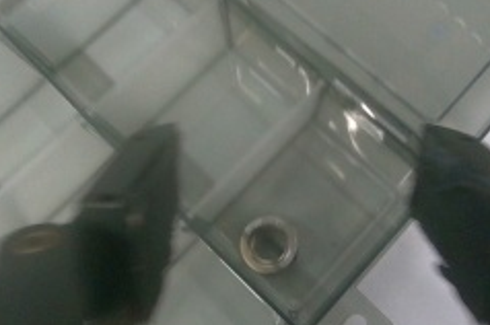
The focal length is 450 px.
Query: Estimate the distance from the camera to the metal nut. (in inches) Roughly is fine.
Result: about 7 inches
